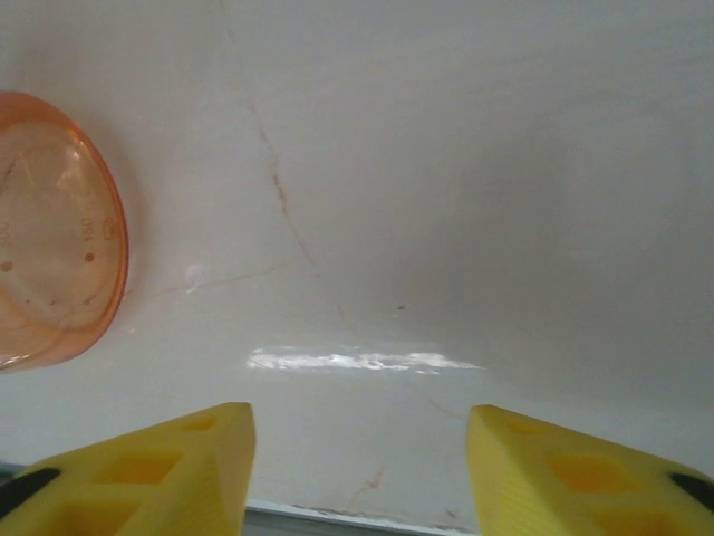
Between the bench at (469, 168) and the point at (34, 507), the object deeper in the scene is the bench at (469, 168).
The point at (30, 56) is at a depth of 16.7 centimeters.
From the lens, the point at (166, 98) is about 15.2 centimeters away.
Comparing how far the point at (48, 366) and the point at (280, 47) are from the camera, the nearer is the point at (280, 47).
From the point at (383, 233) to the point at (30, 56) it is 15.4 centimeters.
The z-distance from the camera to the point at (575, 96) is 11.3 centimeters.
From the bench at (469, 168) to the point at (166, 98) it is 10.6 centimeters.
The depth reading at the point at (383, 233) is 13.6 centimeters.
